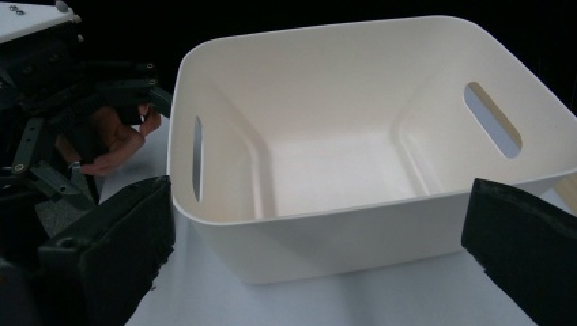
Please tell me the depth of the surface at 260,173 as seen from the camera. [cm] 35.2 centimeters
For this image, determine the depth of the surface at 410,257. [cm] 25.8 centimeters
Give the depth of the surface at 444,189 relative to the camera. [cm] 32.4 centimeters
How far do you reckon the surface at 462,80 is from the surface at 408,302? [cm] 21.9 centimeters
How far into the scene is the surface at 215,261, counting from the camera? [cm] 29.0 centimeters
